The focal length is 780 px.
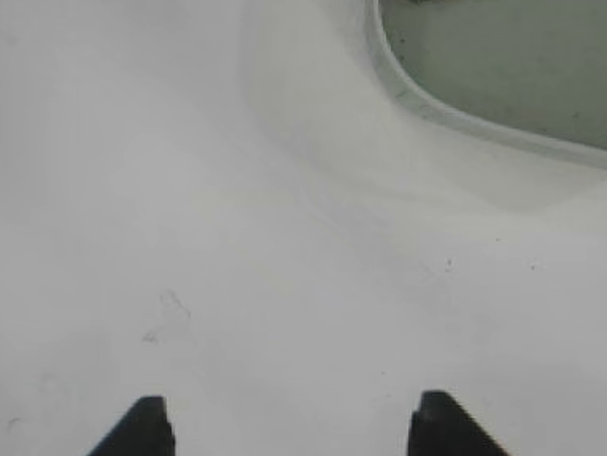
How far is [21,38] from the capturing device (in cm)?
31.1

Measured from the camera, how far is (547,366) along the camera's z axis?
0.322 metres

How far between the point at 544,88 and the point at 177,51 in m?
0.148

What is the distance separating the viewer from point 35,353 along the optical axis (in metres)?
0.315

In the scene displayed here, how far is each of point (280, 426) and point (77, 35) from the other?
0.582 feet

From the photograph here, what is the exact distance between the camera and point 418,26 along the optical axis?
31.4 cm

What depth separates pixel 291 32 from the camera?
31.5cm

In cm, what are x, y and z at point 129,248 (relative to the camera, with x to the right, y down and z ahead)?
(-7.0, 0.8, 31.5)

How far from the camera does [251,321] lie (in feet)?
1.041

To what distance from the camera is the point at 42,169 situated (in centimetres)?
31.3

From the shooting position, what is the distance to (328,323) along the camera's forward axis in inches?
12.54

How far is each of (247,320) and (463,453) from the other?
0.742ft

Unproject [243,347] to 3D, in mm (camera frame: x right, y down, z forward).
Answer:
(-24, 49, 318)

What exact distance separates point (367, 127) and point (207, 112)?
0.065m

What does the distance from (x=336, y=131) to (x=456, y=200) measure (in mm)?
57

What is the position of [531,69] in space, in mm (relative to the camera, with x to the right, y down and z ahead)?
(91, -64, 317)

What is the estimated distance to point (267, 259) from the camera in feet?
1.039

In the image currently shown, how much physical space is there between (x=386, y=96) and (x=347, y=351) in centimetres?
10.5
